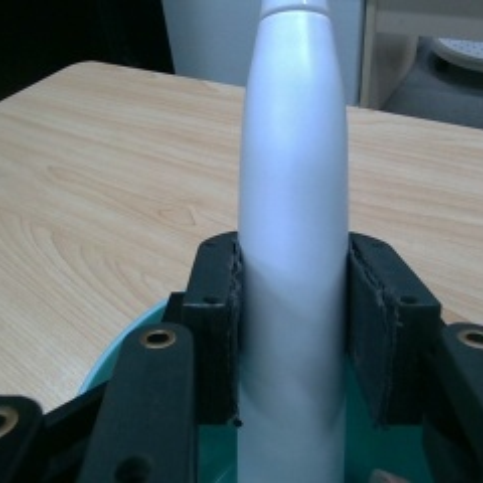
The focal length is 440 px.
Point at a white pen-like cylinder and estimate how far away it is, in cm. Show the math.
Pixel: (292, 178)
Opposite edges: (239, 241), (346, 241)
Size in the image = 346 − 239 = 107 px
True size ≈ 2.3 cm
Depth = focal length × true size / size in the image = 440 × 2.3 / 107 = 9.5 cm
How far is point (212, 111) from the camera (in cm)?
40.0
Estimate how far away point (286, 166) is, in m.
0.090
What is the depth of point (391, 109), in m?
1.486
